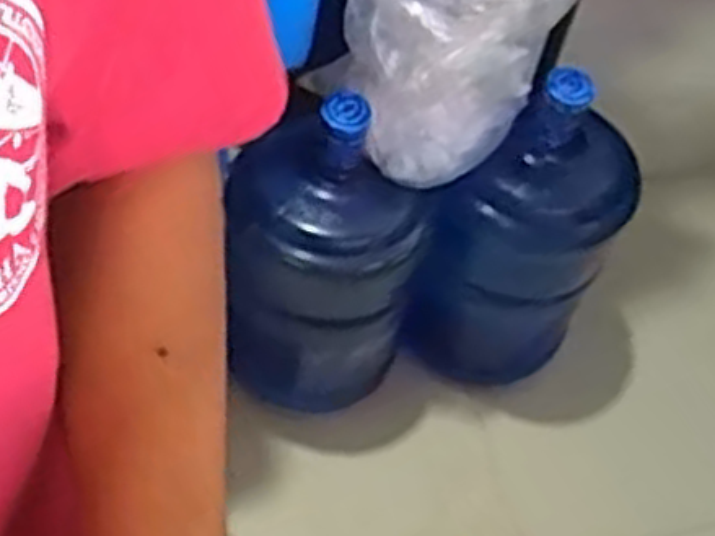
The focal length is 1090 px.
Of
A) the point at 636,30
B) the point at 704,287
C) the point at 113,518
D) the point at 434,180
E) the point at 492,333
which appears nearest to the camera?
the point at 113,518

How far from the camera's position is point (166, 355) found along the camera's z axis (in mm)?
353

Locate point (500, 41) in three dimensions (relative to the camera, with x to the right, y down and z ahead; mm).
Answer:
(140, -227, 1142)

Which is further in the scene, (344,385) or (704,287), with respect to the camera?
(704,287)

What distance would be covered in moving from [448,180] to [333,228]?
147 millimetres

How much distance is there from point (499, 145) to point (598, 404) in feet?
1.702

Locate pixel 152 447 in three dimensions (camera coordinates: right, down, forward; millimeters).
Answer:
(-64, 56, 332)

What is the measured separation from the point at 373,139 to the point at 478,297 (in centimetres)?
27.6

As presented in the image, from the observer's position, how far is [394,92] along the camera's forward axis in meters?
1.167

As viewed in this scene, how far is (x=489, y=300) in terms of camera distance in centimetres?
140.2

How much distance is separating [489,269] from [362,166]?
0.733ft

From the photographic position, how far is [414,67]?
113.1 cm

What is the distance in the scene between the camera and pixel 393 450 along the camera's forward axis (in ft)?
4.937

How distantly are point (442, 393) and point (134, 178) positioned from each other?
1.236 metres

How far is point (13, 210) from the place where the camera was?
0.245 metres

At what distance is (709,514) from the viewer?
5.031 feet

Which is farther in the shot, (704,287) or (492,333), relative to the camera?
(704,287)

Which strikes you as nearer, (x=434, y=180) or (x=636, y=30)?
(x=434, y=180)

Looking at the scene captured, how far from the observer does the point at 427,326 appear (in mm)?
1455

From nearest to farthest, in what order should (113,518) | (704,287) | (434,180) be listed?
(113,518)
(434,180)
(704,287)

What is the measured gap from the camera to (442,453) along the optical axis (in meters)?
1.509

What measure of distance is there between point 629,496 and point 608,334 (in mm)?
257

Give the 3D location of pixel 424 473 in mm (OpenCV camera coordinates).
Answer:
(86, 279, 1480)
